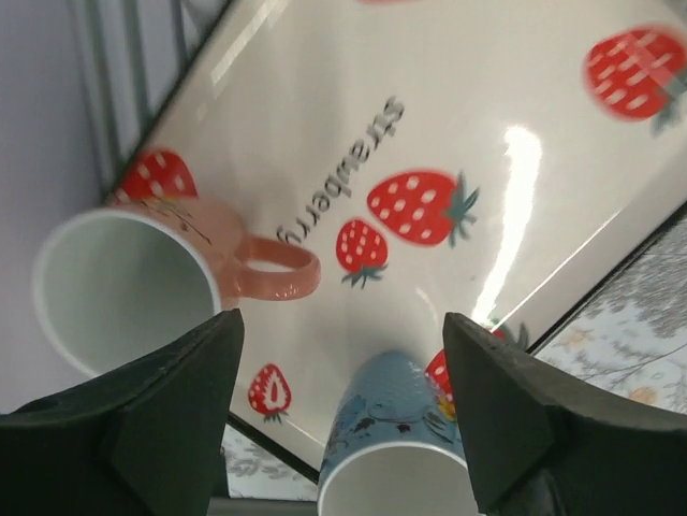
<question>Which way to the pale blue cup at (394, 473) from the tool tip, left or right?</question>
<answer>Right.</answer>
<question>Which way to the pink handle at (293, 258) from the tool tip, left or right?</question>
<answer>Left.</answer>
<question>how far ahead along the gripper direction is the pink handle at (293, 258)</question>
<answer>Approx. 10.5 centimetres.</answer>
